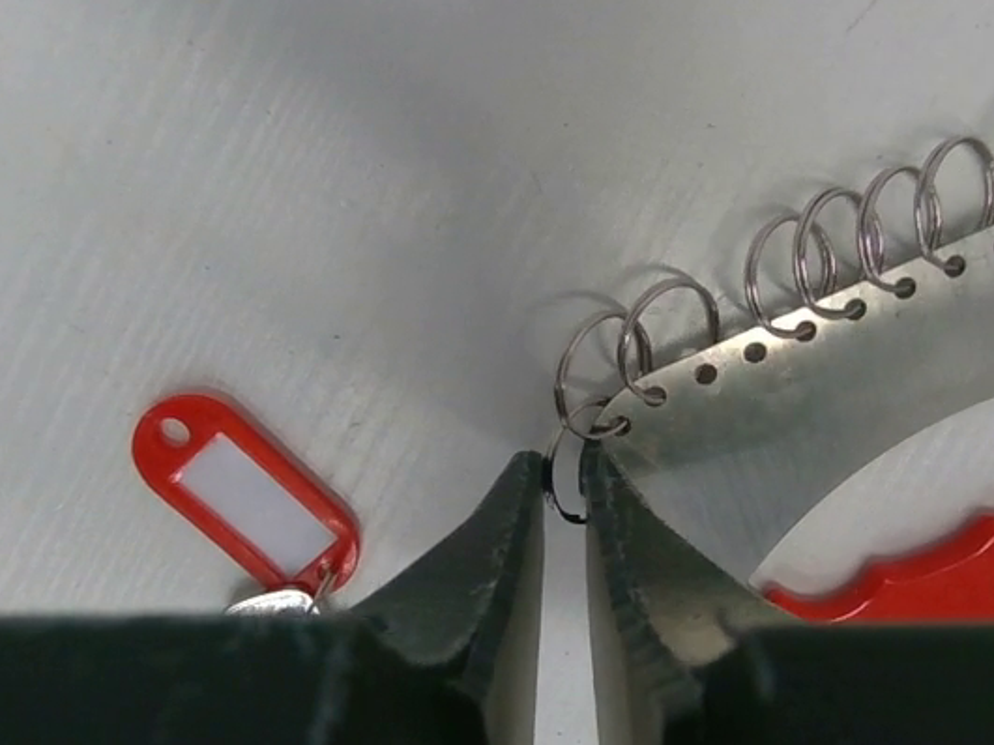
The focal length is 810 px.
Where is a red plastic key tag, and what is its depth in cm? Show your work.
Position in the image: (251, 498)
Endpoints: (148, 410), (344, 579)
Apparent span = √((344 - 148)² + (579 - 410)²) = 259 px
Real span ≈ 4.9 cm
Distance from the camera = focal length × real span / apparent span = 810 × 4.9 / 259 = 15.3 cm
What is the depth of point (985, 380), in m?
0.16
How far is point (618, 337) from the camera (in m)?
0.15
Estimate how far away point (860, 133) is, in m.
0.15
